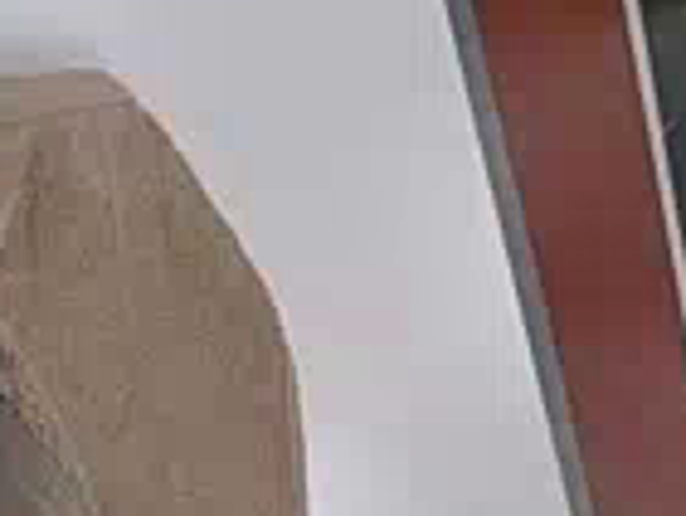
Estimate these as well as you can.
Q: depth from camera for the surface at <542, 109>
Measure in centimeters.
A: 254.6 centimeters from the camera.
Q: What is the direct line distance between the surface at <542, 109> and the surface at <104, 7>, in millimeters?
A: 2219 millimeters
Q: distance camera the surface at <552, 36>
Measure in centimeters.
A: The depth is 261.9 centimeters.
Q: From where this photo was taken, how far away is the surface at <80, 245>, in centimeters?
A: About 38.9 centimeters.
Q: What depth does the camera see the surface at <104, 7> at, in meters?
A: It's 0.414 meters away.
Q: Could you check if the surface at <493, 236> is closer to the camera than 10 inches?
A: nope
